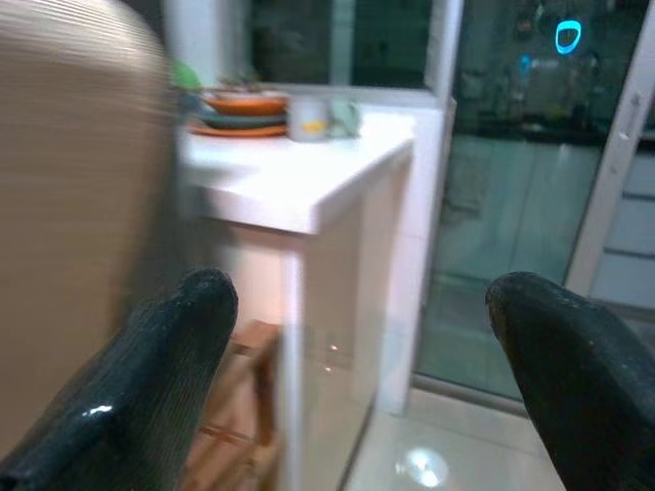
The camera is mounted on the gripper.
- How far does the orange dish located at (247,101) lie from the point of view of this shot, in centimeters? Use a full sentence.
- Relative to the camera, the orange dish located at (247,101) sits at a depth of 82.0 centimetres.
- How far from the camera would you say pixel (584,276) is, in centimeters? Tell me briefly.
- Pixel (584,276) has a depth from the camera of 100.0 centimetres.
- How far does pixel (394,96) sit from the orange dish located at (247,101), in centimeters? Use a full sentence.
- A string stretched from the orange dish located at (247,101) to pixel (394,96) would measure 32.0 centimetres.
